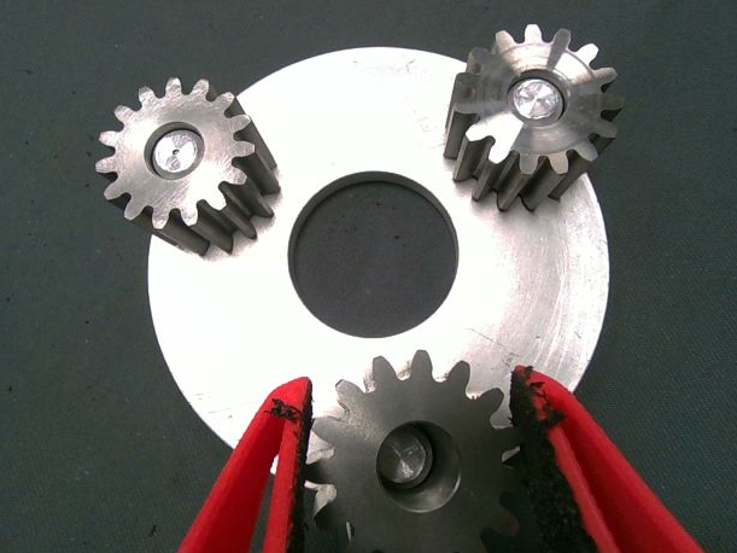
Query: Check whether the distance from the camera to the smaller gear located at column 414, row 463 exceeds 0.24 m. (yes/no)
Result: no
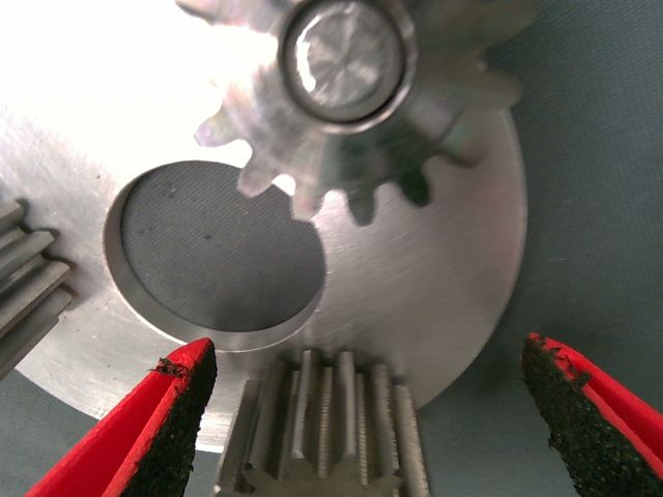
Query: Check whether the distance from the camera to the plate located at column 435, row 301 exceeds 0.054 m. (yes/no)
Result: yes
